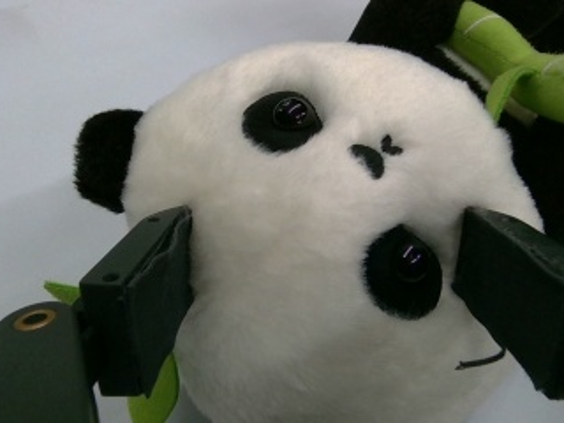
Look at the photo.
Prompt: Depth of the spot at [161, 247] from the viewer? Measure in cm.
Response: 8

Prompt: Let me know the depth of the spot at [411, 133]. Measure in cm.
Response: 9

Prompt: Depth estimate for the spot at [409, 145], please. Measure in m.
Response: 0.09

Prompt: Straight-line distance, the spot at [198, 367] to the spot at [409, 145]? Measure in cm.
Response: 7

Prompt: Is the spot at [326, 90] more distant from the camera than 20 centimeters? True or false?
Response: false

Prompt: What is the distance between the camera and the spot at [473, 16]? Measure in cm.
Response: 13

